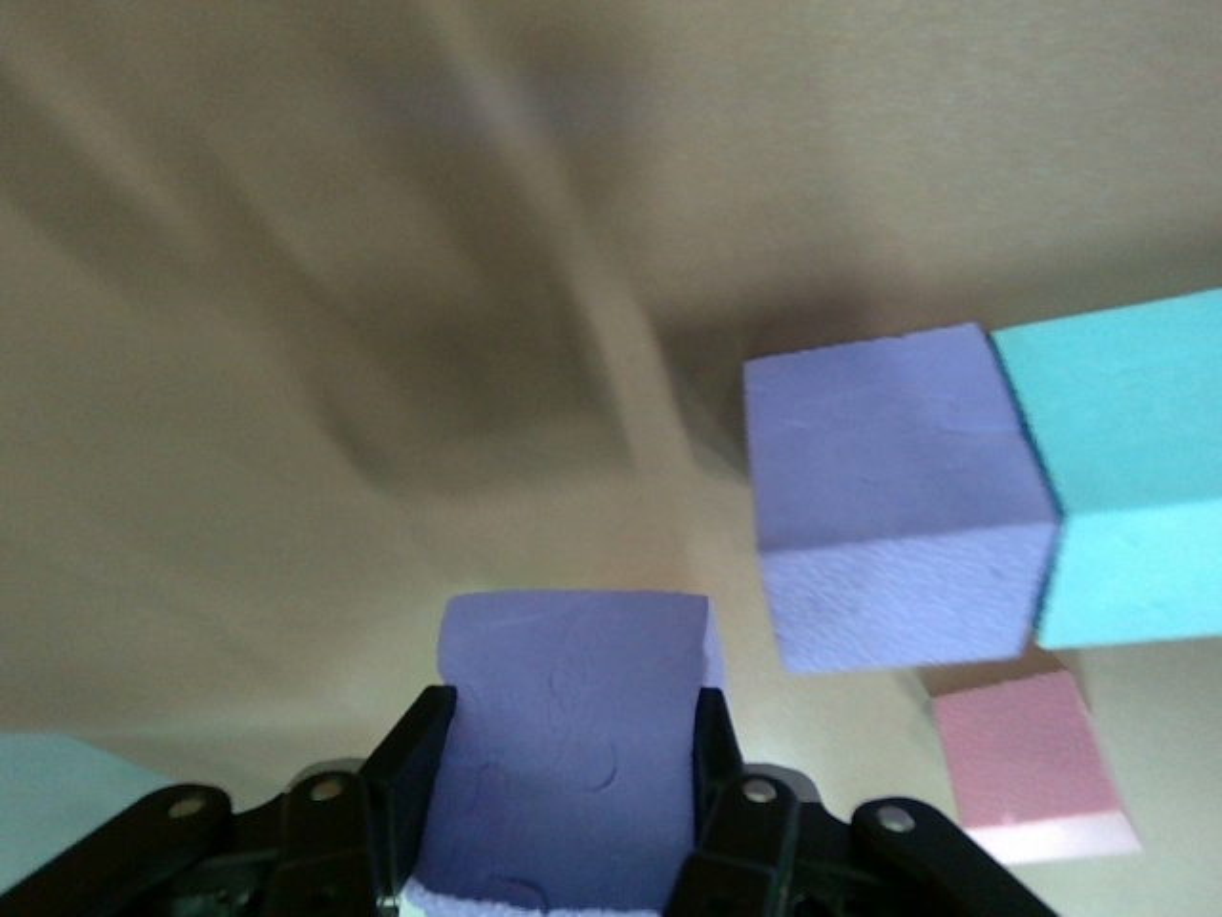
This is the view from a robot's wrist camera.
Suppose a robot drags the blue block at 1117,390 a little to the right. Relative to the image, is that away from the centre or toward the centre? away from the centre
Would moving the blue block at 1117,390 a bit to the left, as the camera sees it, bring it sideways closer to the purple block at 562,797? yes
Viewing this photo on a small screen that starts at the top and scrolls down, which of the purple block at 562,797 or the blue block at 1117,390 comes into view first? the blue block
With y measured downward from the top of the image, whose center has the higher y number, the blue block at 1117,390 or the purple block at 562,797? the purple block
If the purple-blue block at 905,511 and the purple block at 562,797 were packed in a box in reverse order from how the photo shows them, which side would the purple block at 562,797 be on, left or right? right
